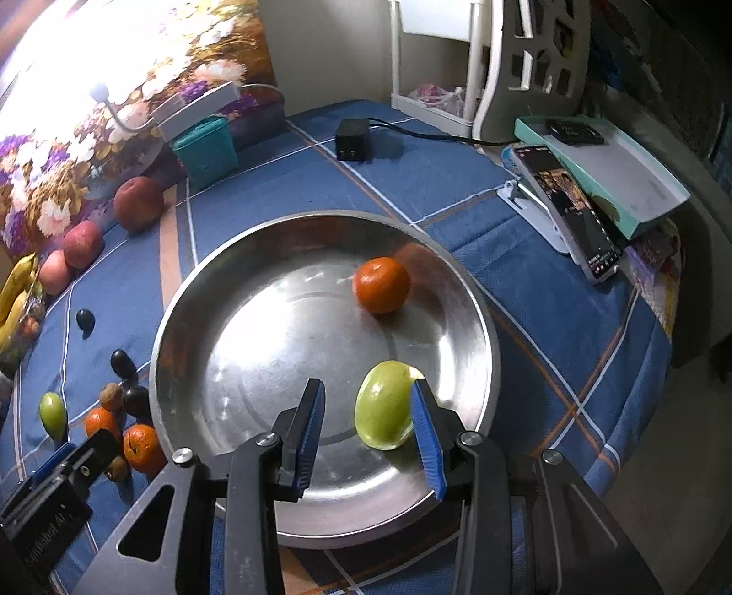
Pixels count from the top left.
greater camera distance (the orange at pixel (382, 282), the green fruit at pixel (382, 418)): The orange.
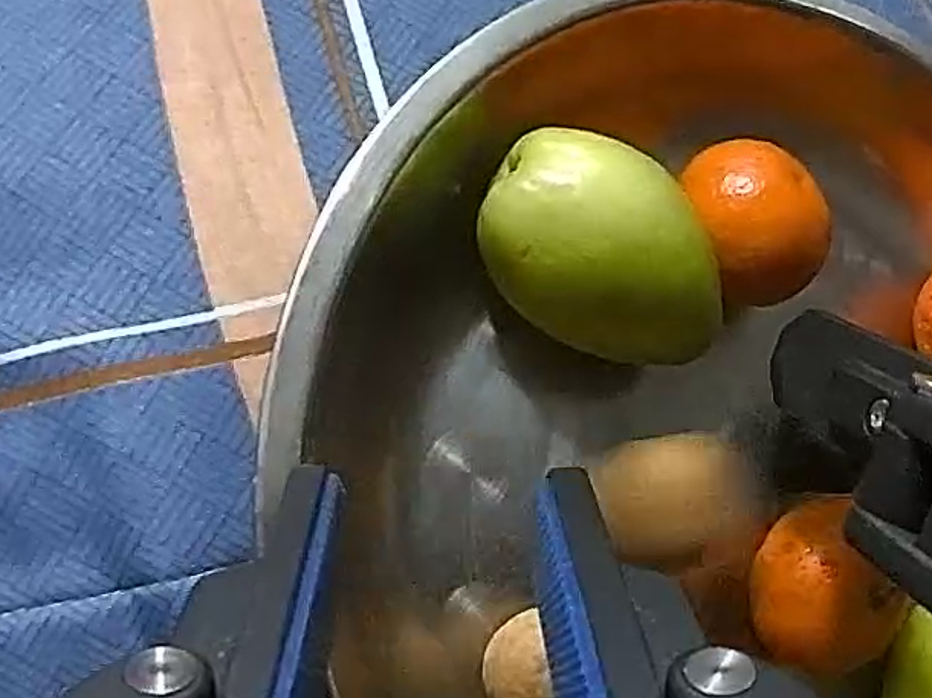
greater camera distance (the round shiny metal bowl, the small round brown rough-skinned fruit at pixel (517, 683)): The round shiny metal bowl.
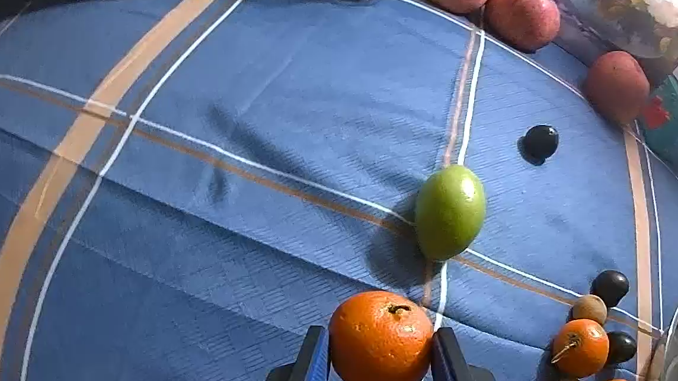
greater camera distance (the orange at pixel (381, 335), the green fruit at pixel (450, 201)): The green fruit.
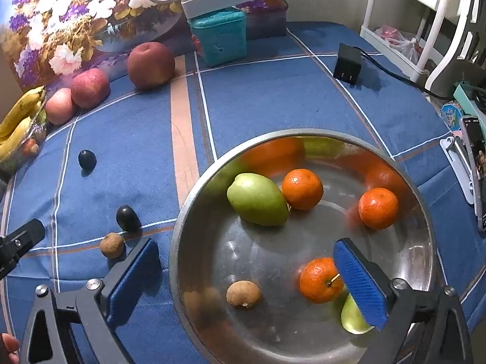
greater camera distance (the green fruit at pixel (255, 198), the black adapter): The black adapter.
